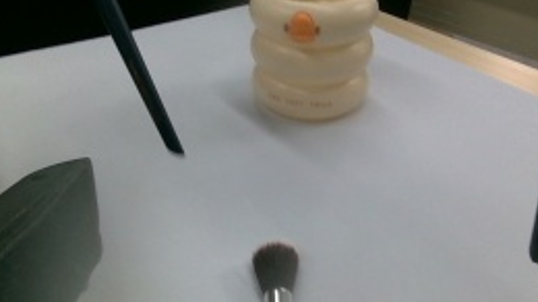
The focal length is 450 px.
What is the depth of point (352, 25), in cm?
33.0
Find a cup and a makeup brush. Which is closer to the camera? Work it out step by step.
Cup: pixel (313, 9), depth ≈ 31.9 cm
Makeup brush: pixel (276, 259), depth ≈ 23.6 cm
Depths: 23.6 < 31.9
Closer to the camera: makeup brush
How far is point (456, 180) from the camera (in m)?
0.31
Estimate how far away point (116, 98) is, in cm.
41.5
